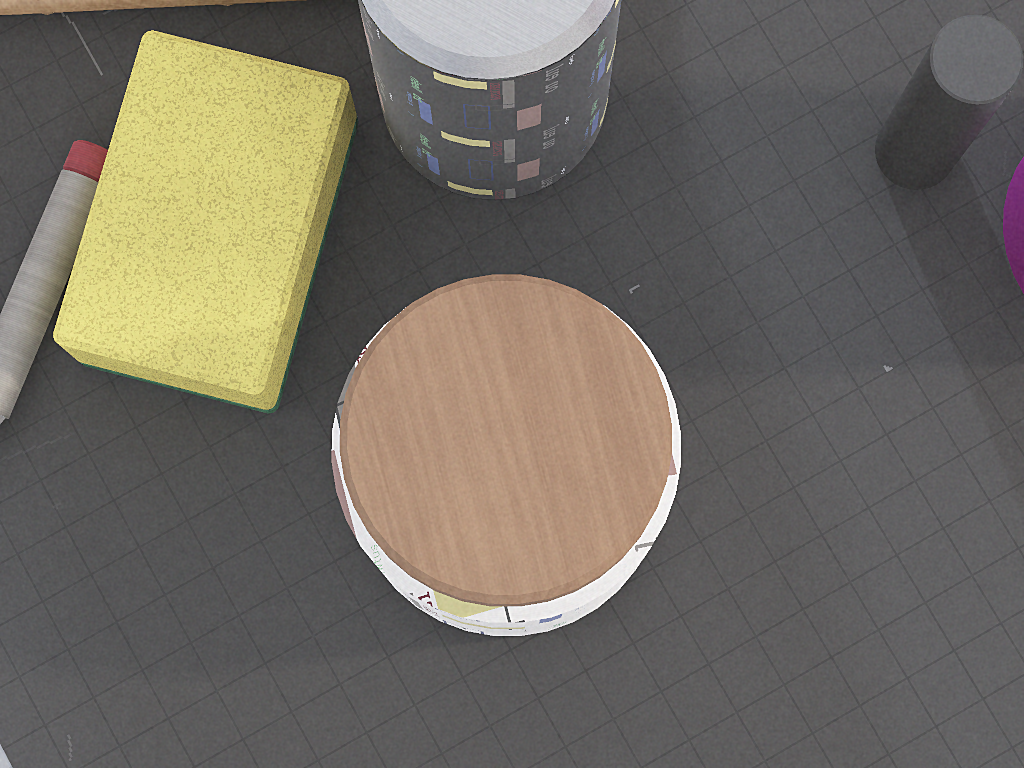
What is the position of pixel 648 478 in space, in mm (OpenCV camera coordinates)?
(33, 23, 509)

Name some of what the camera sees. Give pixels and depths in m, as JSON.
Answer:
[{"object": "sponge", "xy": [209, 222], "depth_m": 0.578}]

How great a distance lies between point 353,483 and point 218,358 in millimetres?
81

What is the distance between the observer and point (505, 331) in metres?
0.515

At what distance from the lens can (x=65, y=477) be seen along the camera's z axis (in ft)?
1.982

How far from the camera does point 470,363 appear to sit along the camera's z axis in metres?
0.513

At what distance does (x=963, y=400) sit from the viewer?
1.991ft

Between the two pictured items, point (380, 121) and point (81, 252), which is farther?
point (380, 121)

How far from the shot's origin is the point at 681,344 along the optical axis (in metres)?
0.610

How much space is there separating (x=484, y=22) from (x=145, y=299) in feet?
0.443

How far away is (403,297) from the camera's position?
612 mm

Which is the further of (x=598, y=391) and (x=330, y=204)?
(x=330, y=204)

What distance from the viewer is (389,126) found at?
23.76 inches

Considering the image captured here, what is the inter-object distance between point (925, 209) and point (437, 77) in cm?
17.7

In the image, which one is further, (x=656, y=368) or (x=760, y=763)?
(x=760, y=763)

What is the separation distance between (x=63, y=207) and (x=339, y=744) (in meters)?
0.170

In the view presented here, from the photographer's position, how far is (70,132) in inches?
24.44

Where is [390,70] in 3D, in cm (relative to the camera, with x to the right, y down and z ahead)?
(-3.0, -7.8, 53.0)
